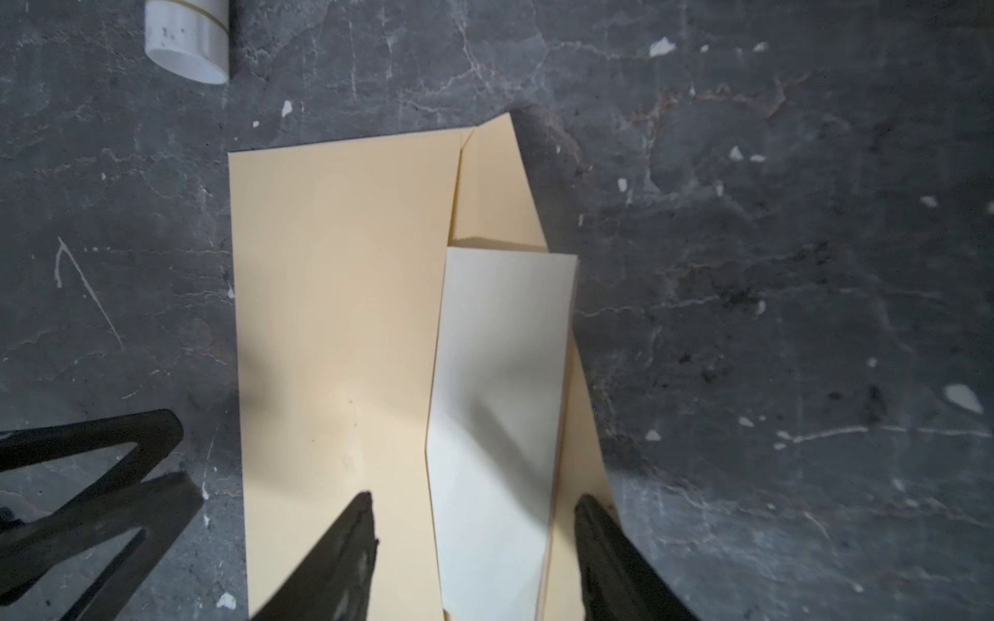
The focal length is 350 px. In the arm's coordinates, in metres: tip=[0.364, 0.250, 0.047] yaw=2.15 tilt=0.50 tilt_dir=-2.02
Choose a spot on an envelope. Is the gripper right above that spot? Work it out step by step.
Envelope: pixel (333, 295)
Going straight down, the gripper lands at: (484, 480)
Offset right in the image ≈ -0.068 m
Offset up in the image ≈ 0.054 m
Image right, in the arm's axes = (cos(yaw), sin(yaw)) = (cos(2.15), sin(2.15)) = (-0.547, 0.837)
Image up, in the arm's axes = (-sin(yaw), cos(yaw)) = (-0.837, -0.547)
Move = offset right × image right + offset up × image up = -0.068 × (-0.547, 0.837) + 0.054 × (-0.837, -0.547) = (-0.008, -0.086) m
New position = tip + move = (0.364, 0.250) + (-0.008, -0.086) = (0.356, 0.164) m
Distance to move = √((-0.008)² + (-0.086)²) = 0.086 m
Lined up (within 0.02 m)? 0.086 ≥ 0.02, so no
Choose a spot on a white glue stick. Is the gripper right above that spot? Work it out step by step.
White glue stick: pixel (185, 38)
Going straight down, the gripper lands at: (484, 480)
Offset right in the image ≈ -0.112 m
Offset up in the image ≈ 0.144 m
Image right, in the arm's axes = (cos(yaw), sin(yaw)) = (cos(2.15), sin(2.15)) = (-0.547, 0.837)
Image up, in the arm's axes = (-sin(yaw), cos(yaw)) = (-0.837, -0.547)
Move = offset right × image right + offset up × image up = -0.112 × (-0.547, 0.837) + 0.144 × (-0.837, -0.547) = (-0.059, -0.173) m
New position = tip + move = (0.364, 0.250) + (-0.059, -0.173) = (0.305, 0.077) m
Distance to move = √((-0.059)² + (-0.173)²) = 0.183 m
Lined up (within 0.02 m)? 0.183 ≥ 0.02, so no
